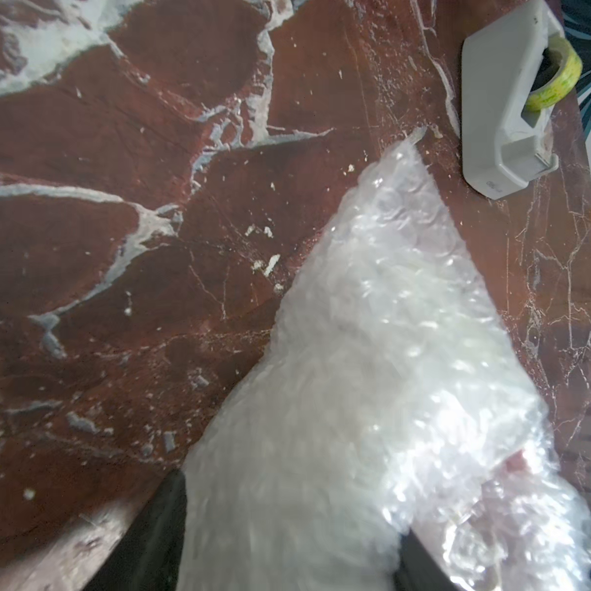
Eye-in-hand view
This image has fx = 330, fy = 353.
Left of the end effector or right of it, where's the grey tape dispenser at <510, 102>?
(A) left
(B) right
(B) right
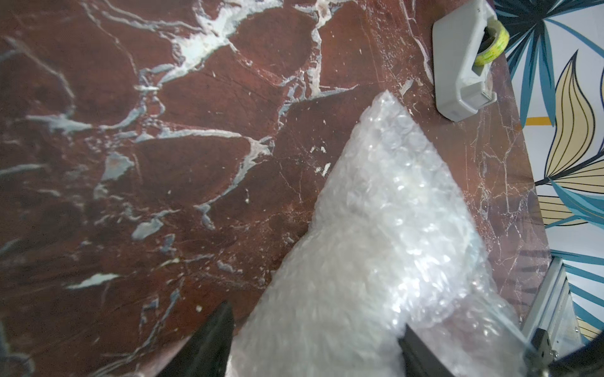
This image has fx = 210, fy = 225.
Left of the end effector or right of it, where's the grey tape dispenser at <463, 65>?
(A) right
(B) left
(A) right
